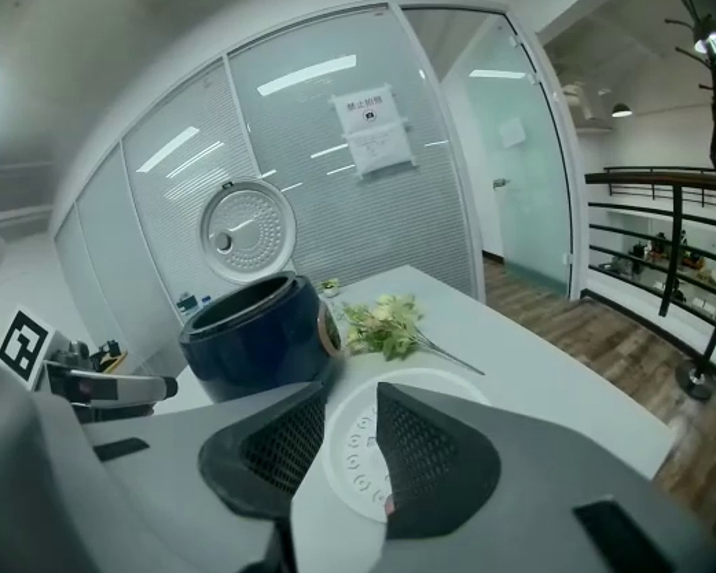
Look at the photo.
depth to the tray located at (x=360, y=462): 0.230 metres
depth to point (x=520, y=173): 1.436 metres
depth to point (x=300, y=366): 0.306 metres
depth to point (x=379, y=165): 1.025 metres
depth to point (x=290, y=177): 1.045 metres
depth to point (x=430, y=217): 1.142 metres
